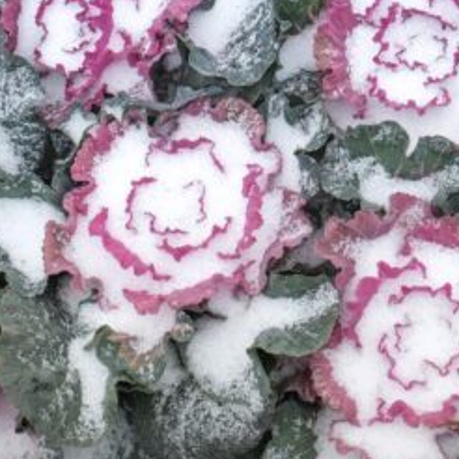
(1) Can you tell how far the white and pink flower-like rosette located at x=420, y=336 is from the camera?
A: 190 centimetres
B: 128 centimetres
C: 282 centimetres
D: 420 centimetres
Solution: B: 128 centimetres
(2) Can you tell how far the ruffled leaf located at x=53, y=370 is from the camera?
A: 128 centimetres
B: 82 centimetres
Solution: A: 128 centimetres
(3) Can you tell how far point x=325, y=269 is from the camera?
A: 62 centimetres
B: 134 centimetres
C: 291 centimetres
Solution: B: 134 centimetres
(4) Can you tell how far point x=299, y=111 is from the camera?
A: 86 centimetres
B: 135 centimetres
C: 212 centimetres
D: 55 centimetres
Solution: B: 135 centimetres
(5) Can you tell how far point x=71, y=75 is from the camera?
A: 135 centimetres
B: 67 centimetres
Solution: A: 135 centimetres
